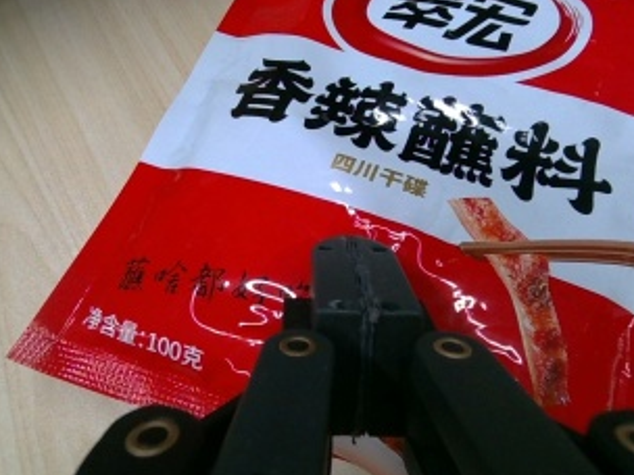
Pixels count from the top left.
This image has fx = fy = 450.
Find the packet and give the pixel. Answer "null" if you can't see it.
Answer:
443,146
